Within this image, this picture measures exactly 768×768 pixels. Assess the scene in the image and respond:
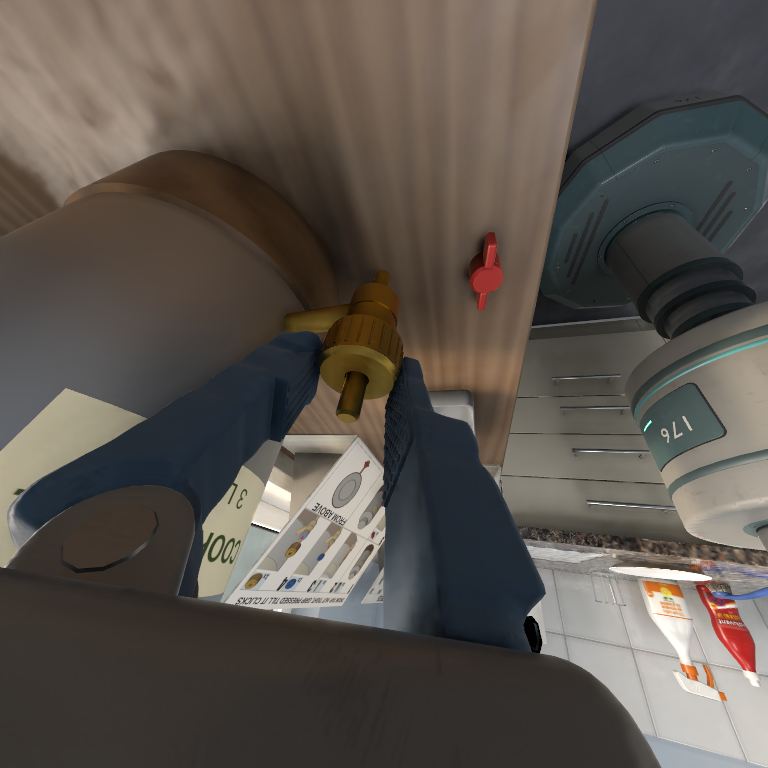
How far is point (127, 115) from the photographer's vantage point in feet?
0.526

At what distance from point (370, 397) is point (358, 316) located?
0.130ft

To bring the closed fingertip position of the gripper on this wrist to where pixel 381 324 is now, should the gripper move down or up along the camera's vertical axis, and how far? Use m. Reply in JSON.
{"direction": "up", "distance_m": 0.026}

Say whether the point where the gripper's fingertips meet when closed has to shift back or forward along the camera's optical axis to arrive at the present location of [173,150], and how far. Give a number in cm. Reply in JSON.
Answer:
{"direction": "forward", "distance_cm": 2.6}

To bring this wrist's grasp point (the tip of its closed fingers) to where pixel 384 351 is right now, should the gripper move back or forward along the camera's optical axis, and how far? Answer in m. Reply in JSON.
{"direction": "back", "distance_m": 0.031}

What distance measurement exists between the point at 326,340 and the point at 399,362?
0.035 meters

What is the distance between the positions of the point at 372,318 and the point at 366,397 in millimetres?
39

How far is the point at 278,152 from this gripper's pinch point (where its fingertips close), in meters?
0.157

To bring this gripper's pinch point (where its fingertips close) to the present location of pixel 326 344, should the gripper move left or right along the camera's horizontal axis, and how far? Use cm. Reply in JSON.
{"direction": "left", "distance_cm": 2.9}

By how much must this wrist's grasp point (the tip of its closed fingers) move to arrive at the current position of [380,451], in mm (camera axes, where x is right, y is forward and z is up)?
(-11, 377, -132)

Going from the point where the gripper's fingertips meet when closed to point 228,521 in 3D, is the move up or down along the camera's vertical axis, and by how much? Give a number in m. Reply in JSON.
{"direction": "down", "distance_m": 0.063}

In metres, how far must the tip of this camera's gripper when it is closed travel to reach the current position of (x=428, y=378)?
0.181

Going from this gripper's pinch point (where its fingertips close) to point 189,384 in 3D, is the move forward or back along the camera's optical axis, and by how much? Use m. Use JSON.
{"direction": "back", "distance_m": 0.035}

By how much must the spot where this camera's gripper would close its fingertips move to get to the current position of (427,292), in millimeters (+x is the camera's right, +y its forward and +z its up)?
(32, 82, 76)

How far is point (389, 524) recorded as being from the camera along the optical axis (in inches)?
3.21

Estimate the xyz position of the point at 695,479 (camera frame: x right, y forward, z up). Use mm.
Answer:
(444, 384, -136)

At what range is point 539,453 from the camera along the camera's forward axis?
2.798ft

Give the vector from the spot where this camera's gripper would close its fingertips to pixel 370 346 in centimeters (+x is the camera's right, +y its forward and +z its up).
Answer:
(-1.0, -3.4, 1.4)

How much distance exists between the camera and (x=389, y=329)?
0.122m

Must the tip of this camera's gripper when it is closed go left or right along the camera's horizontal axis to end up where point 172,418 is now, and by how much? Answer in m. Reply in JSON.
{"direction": "left", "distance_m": 0.051}
